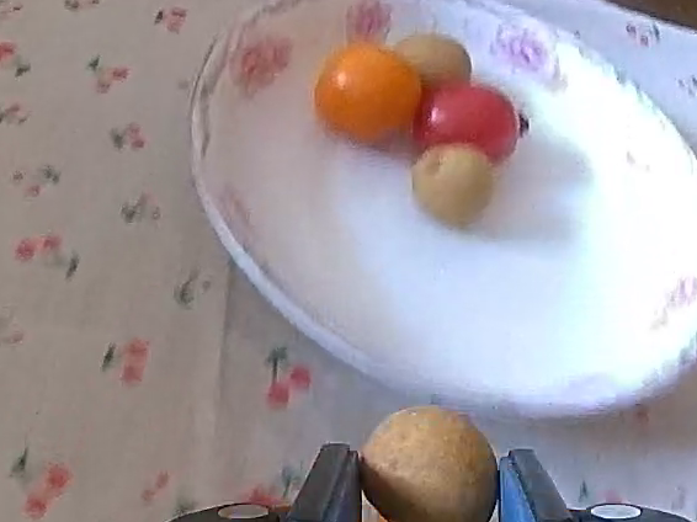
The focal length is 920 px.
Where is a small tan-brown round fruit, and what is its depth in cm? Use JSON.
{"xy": [448, 179], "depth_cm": 29.3}
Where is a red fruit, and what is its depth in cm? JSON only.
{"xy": [462, 112], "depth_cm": 30.9}
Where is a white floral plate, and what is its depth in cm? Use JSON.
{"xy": [585, 289], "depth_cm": 31.0}
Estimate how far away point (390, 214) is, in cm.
30.1
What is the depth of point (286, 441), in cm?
24.6
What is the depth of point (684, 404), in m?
0.304
